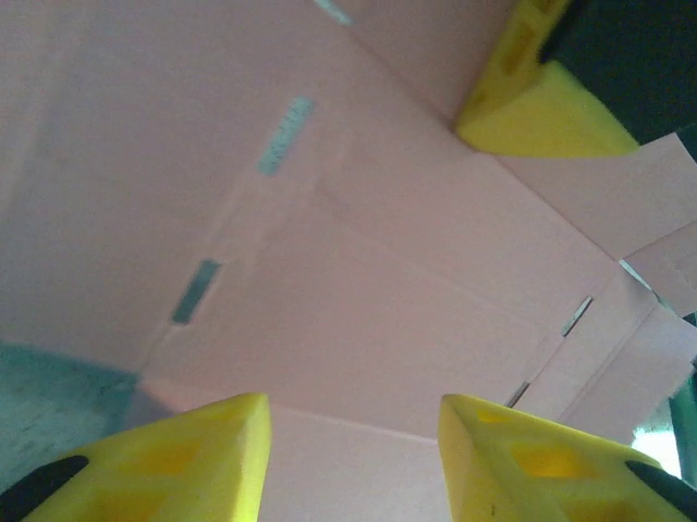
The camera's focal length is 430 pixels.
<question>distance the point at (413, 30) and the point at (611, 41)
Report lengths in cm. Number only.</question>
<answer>4.1</answer>
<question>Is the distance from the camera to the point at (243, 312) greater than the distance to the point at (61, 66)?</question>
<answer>yes</answer>
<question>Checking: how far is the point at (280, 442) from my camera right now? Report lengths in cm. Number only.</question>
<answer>13.8</answer>
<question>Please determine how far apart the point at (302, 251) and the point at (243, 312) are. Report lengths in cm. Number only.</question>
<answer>2.3</answer>
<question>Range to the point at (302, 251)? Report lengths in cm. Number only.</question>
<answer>11.1</answer>
